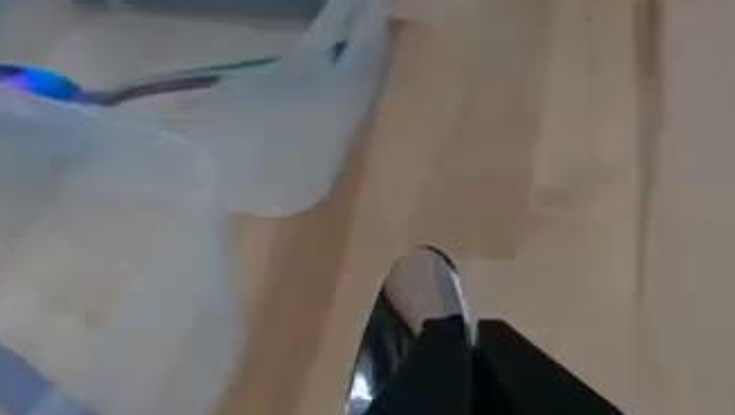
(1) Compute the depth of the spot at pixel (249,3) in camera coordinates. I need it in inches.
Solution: 15.4 in, roughly.
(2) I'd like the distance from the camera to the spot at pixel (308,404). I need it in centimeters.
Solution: It's roughly 25.4 cm from the lens.
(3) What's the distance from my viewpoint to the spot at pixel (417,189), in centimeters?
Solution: Roughly 31.5 cm from the viewpoint.
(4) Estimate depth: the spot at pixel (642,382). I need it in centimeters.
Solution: The depth is 24.6 cm.
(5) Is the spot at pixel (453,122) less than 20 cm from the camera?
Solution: no
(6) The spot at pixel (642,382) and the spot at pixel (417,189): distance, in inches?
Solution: Somewhere around 4.8 in.
